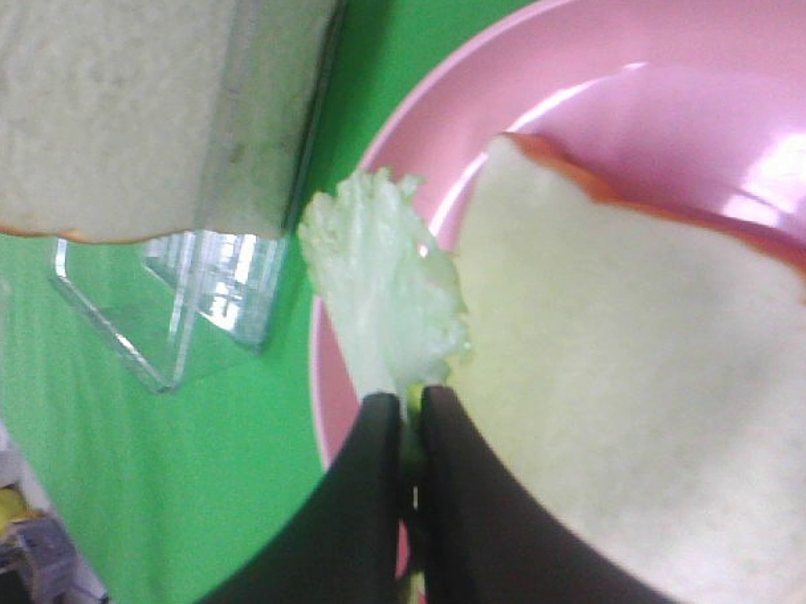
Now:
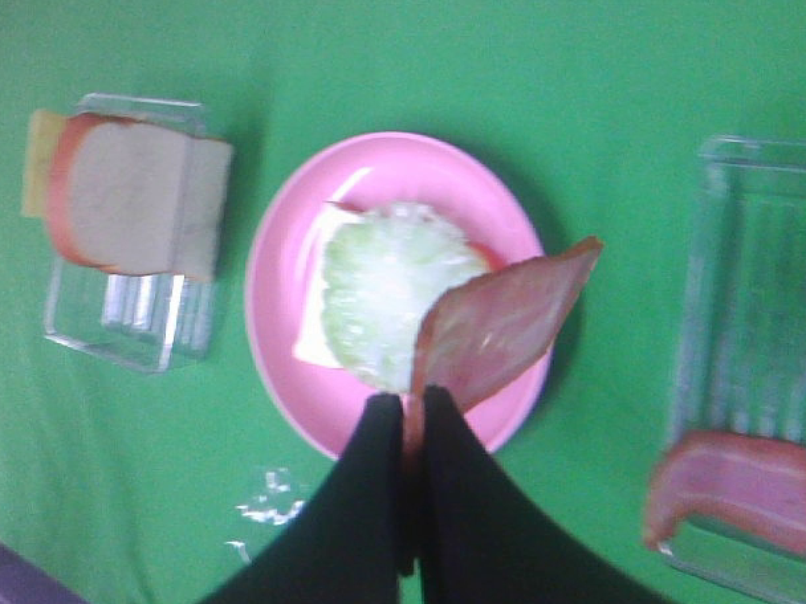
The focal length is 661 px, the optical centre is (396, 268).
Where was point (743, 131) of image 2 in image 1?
out of view
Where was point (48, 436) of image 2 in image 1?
[96, 383]
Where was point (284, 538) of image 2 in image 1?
on the gripper
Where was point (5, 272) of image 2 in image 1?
hidden
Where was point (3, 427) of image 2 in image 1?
[55, 352]
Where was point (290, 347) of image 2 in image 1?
hidden
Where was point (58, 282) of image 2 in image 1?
hidden
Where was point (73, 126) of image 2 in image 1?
out of view
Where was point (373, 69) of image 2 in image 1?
out of view
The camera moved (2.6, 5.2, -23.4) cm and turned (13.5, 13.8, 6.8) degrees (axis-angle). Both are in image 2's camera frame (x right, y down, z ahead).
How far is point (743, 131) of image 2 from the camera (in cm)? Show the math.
Same point in image 1: out of view, so can't triangulate
Depth ≈ 34.3 cm
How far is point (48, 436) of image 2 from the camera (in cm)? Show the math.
Same point in image 1: (96, 383)
Lens distortion: small
Without the rotation = (96, 383) rotated by (-13.5, -13.8, -6.8) degrees = (-133, 645)
Shift in y = 645 − 436 = 209 px
Pixels from centre = 645 − 268 = 377 px
Depth = (focal length × move down − pixels from centre × move ahead) ÷ shift = (661 × 5.2 − 377 × (-23.4)) ÷ 209 = (3437.2 − (-8821.8)) ÷ 209 = 12259 ÷ 209 = 58.7 cm
